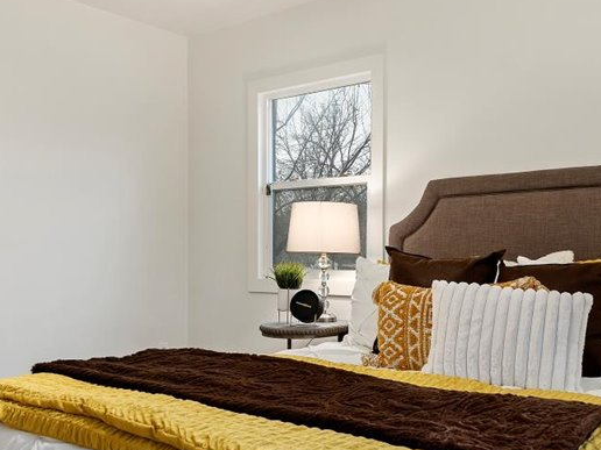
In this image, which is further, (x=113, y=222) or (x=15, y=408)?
(x=113, y=222)

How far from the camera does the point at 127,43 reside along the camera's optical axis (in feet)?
14.8

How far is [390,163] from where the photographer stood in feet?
12.1

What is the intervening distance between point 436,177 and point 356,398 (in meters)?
2.01

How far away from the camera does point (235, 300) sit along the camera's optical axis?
175 inches

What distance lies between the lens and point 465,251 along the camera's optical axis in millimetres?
3200

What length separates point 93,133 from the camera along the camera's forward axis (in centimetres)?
431

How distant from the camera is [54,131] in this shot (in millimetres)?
4107

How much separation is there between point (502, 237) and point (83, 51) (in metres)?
2.75

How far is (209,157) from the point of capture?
466 cm

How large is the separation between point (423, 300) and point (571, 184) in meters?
1.03

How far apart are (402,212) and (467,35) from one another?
95 centimetres

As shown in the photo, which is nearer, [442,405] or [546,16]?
[442,405]

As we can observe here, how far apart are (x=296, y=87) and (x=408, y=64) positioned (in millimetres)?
813

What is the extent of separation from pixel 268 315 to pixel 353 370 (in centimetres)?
210

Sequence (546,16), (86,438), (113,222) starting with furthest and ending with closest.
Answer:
1. (113,222)
2. (546,16)
3. (86,438)

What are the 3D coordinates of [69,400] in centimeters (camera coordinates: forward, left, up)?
(168, 55, -43)

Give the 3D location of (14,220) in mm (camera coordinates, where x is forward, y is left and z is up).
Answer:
(3910, 1573, 21)

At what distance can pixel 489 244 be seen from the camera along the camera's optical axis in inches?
122

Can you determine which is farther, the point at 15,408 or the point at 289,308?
the point at 289,308

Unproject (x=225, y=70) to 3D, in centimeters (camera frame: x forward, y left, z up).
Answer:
(459, 48, 102)

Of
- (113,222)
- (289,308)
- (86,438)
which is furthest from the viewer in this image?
(113,222)

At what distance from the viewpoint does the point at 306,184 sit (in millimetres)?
4171
